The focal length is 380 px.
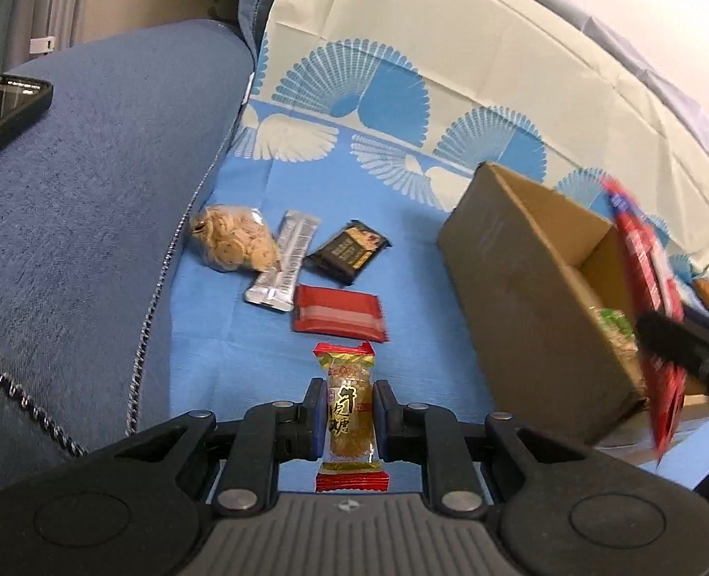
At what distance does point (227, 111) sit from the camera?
0.398m

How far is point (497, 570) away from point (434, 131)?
0.702m

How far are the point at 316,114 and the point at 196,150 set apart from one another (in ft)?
1.219

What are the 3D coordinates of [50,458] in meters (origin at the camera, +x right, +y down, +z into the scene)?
(-0.106, 0.059, 0.091)

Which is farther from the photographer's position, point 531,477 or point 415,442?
point 415,442

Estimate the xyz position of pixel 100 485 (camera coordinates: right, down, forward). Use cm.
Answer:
(-4.8, 3.7, 5.3)

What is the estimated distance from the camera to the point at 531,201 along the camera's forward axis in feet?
1.549

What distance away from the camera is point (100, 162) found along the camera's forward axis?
145mm

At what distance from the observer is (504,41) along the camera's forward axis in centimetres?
57.1

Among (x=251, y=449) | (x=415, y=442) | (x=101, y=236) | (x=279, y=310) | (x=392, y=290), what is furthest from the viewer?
(x=392, y=290)

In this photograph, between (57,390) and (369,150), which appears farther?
(369,150)

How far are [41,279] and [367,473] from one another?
0.462 ft

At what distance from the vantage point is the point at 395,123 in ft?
2.072

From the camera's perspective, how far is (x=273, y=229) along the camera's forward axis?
40.1 centimetres

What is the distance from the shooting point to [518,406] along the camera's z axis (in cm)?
29.6

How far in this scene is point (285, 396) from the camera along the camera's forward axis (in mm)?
257

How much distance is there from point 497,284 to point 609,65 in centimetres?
71.1

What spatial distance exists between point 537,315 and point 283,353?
0.212 meters

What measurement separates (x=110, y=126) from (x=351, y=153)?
49.4 cm

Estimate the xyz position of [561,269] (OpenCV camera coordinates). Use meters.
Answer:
(0.169, -0.016, 0.279)

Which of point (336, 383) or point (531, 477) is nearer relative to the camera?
point (531, 477)

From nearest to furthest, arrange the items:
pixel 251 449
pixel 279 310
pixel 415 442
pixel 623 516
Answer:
pixel 623 516, pixel 251 449, pixel 415 442, pixel 279 310

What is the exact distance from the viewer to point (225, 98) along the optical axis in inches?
14.63
